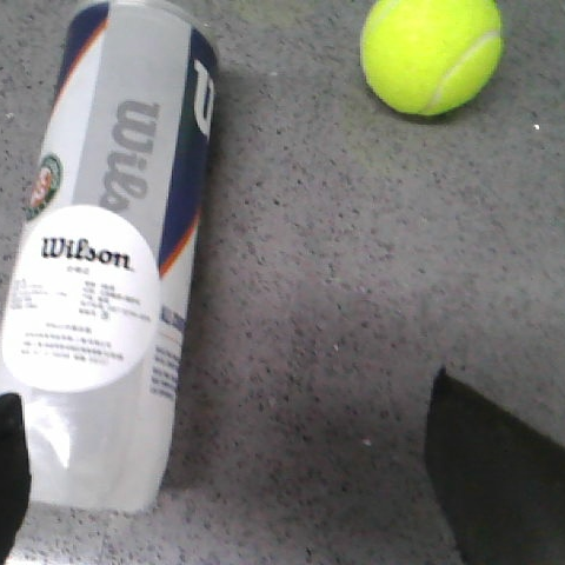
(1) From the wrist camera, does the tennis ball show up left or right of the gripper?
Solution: Right
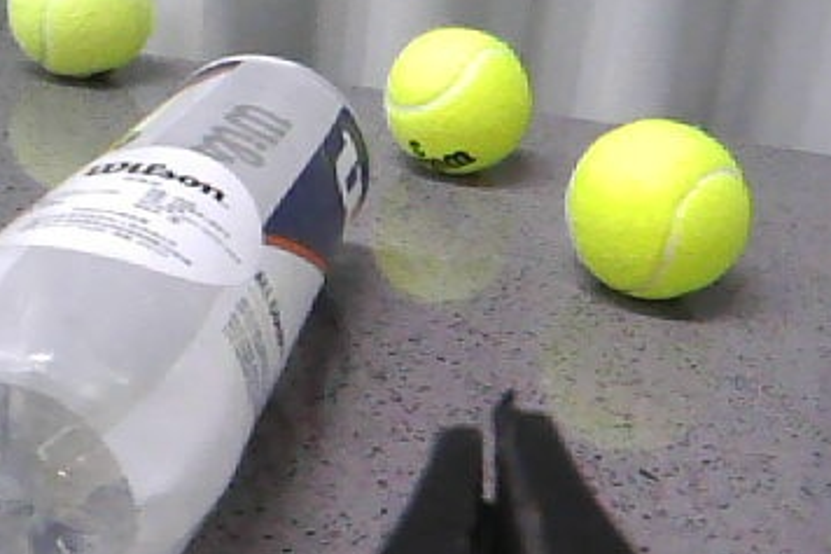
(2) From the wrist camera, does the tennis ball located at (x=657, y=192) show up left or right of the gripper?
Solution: Right
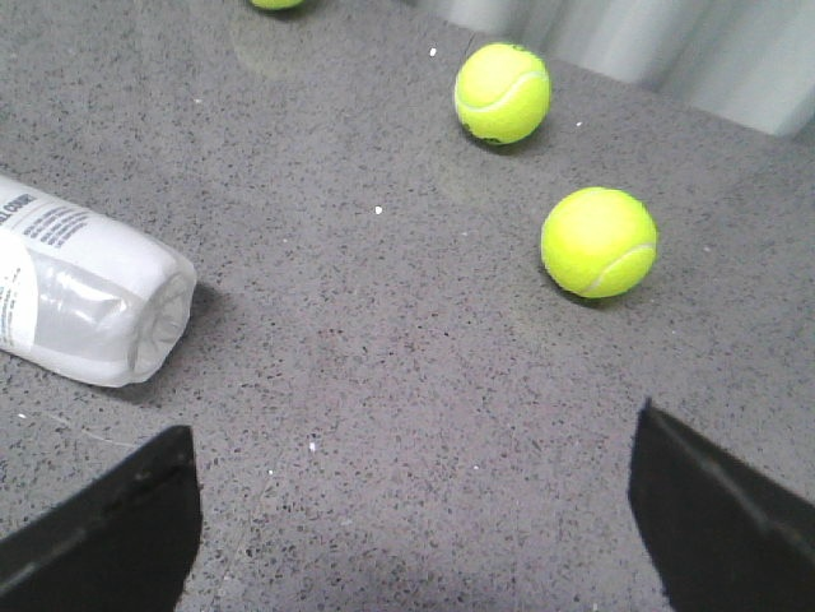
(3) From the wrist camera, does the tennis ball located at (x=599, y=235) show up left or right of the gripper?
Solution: Right
